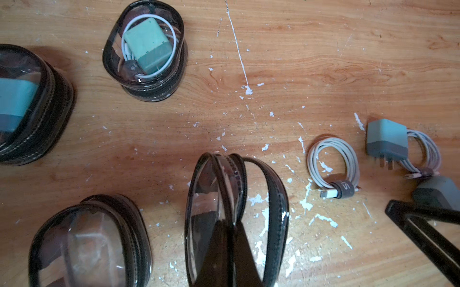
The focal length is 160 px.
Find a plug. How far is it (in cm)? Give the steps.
Pixel: (387, 145)
Endpoints: (387, 119), (387, 162)
Apparent span = 162 - 119 = 43 px
True span ≈ 5.7 cm
Depth = focal length · true span / apparent span = 160 · 5.7 / 43 = 21.2 cm
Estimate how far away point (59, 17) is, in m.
0.201
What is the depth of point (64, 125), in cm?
17.8
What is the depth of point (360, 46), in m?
0.272
